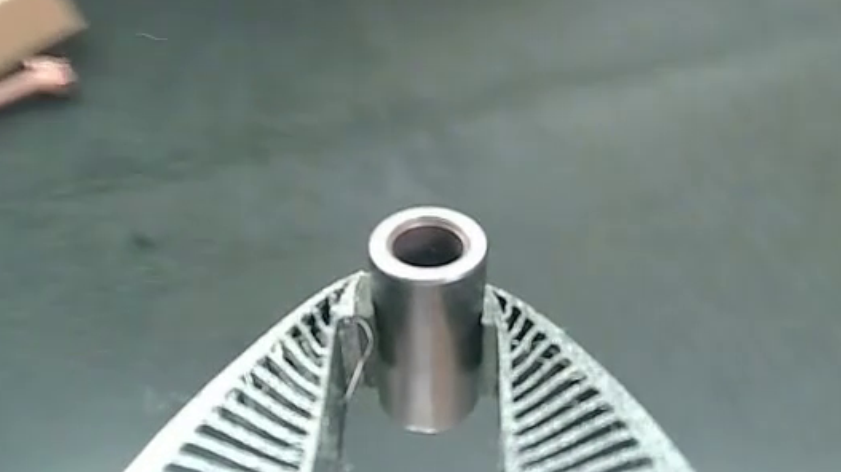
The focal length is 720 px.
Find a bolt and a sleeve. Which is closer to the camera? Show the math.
Bolt: at (2, 88), depth ≈ 35.6 cm
Sleeve: at (428, 345), depth ≈ 11.8 cm
Comparison: 11.8 < 35.6
Answer: sleeve
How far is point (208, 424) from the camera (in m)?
0.09
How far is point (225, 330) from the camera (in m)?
0.32
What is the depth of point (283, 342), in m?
0.11
